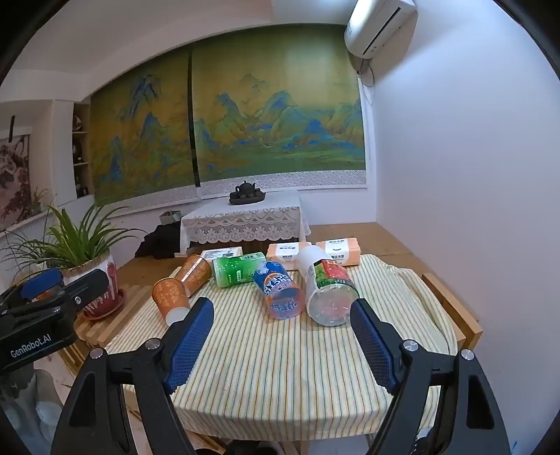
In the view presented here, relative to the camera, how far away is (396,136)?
48.13 inches

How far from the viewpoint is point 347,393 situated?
0.211m

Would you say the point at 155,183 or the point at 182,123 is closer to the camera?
the point at 182,123

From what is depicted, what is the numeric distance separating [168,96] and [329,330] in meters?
2.218

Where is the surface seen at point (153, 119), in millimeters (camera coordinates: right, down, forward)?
(-1231, -1184, 1564)

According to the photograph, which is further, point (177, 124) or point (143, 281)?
point (177, 124)

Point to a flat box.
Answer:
(224, 254)

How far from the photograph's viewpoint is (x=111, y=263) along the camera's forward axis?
40.9 centimetres

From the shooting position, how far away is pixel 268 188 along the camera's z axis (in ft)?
5.978

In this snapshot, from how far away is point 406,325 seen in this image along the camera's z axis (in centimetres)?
30.3

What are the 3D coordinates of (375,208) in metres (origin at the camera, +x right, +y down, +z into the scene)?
(0.855, -0.313, 1.825)

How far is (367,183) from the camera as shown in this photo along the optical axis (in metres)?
1.755

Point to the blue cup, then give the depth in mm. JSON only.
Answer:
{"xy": [282, 291], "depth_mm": 341}

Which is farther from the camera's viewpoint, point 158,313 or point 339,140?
point 339,140

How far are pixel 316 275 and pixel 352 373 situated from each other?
0.548ft

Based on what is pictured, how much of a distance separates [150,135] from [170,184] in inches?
22.13

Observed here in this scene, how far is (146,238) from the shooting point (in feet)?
5.115

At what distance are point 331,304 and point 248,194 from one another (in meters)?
1.190

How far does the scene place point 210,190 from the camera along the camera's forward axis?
183.0cm
